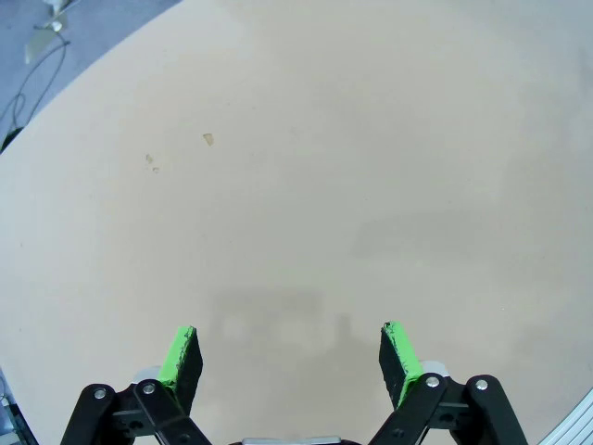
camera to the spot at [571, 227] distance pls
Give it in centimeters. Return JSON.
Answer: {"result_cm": 24.6}
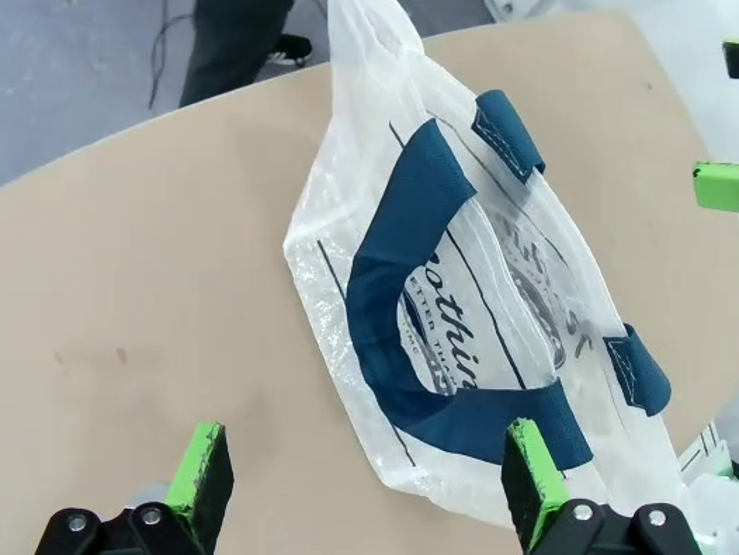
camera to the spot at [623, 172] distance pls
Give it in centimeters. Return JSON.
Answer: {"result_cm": 64.5}
